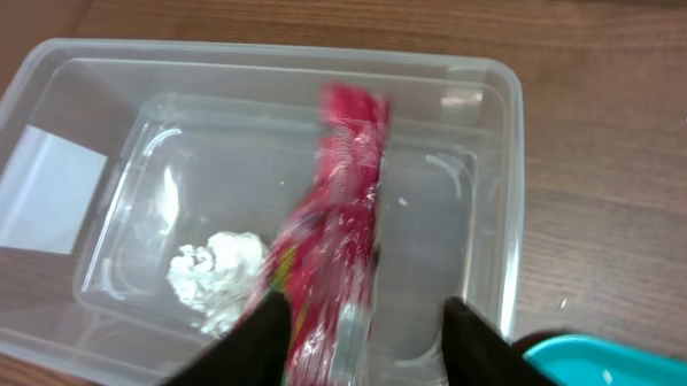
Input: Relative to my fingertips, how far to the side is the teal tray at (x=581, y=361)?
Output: Right 13.3 cm.
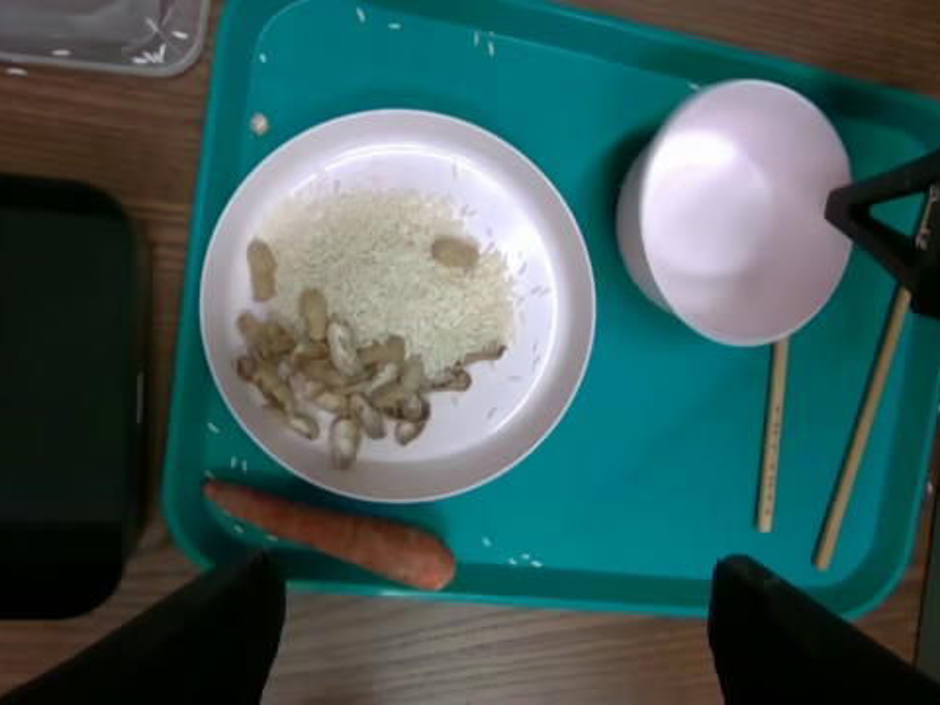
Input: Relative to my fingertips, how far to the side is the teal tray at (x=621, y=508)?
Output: Right 6.8 cm.
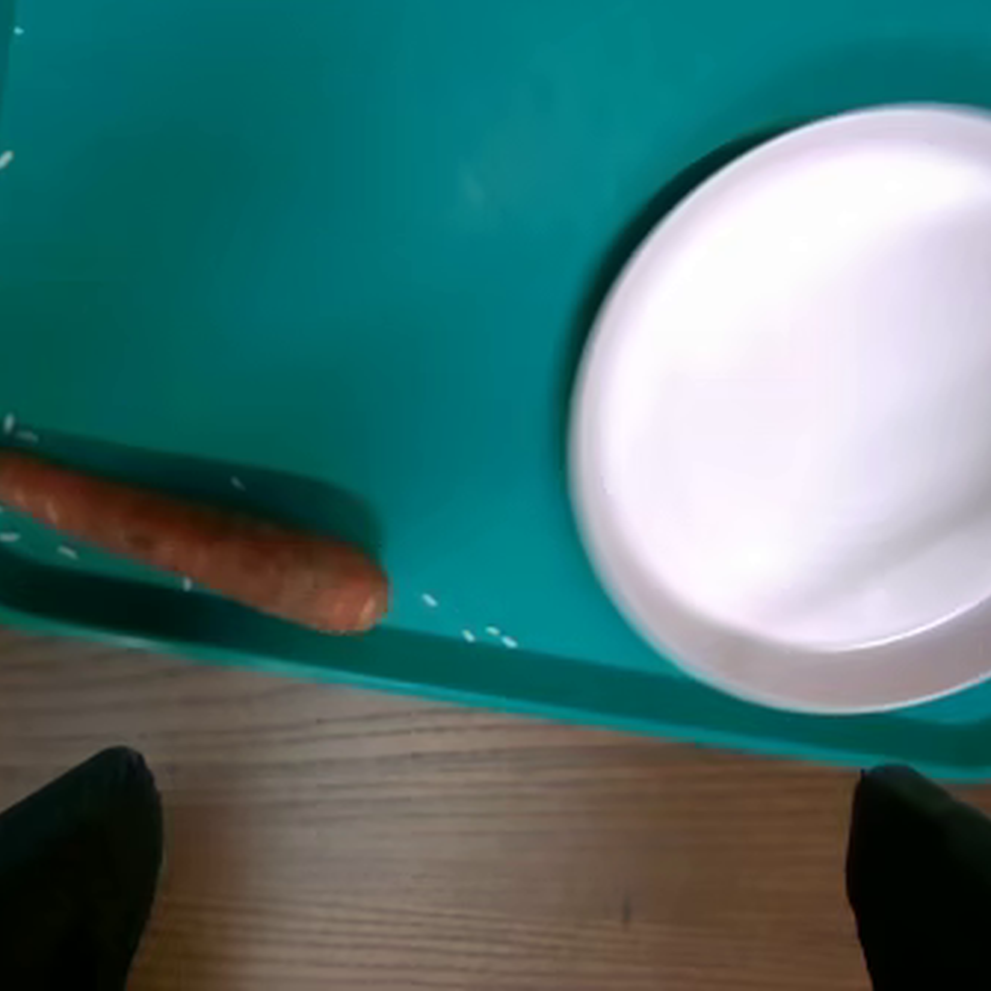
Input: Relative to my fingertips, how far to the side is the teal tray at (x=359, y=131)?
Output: Left 4.1 cm.
